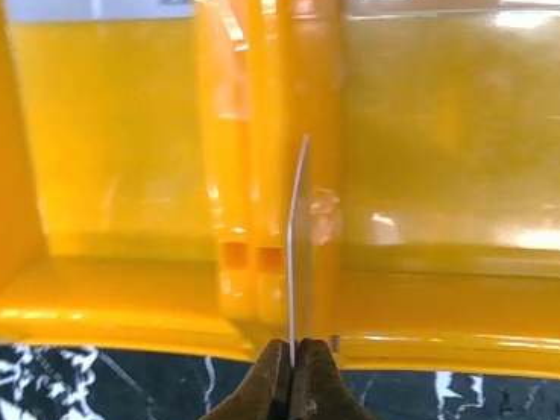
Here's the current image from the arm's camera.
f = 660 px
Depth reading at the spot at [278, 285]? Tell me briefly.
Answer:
The spot at [278, 285] lies at roughly 17.3cm from the camera.
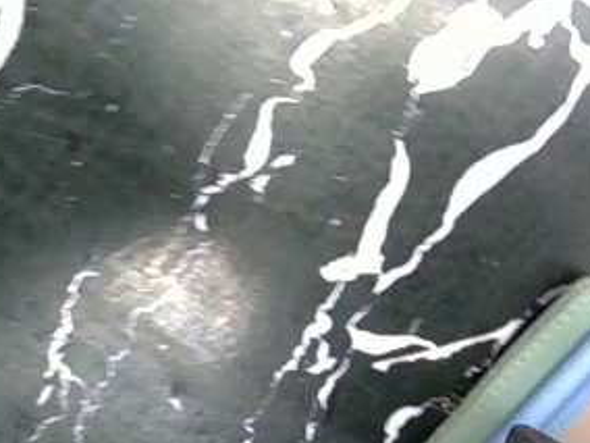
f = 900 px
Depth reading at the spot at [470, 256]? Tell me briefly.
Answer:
The spot at [470, 256] lies at roughly 20.1cm from the camera.
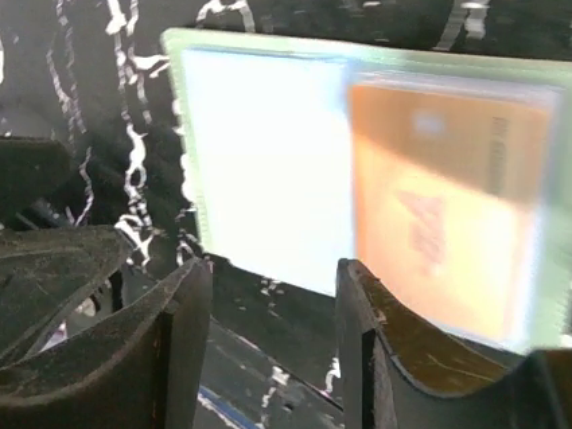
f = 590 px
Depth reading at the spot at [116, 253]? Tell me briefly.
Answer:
The spot at [116, 253] lies at roughly 17.3cm from the camera.
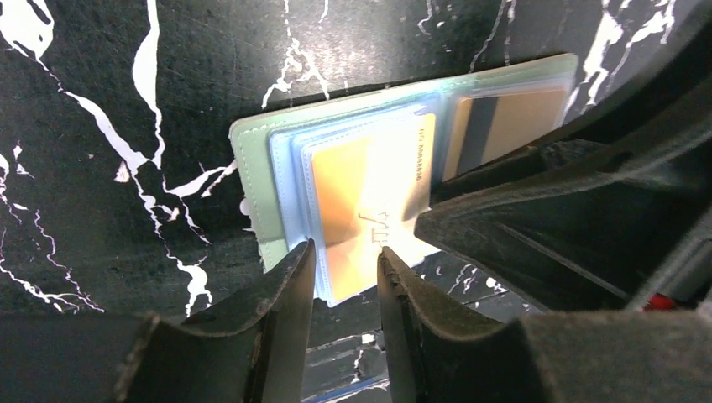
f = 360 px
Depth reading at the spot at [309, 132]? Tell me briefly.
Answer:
The spot at [309, 132] lies at roughly 13.5cm from the camera.
